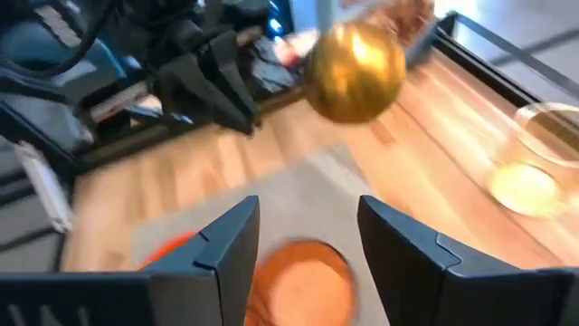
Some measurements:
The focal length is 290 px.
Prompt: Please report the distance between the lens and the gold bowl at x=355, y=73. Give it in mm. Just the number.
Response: 144

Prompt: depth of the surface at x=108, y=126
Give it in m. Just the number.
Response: 0.237

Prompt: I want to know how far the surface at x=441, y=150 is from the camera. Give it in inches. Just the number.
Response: 16.7

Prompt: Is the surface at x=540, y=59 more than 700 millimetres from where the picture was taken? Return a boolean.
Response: True

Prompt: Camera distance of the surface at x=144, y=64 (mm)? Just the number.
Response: 235

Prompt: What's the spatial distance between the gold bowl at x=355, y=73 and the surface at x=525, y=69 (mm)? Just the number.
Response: 1999

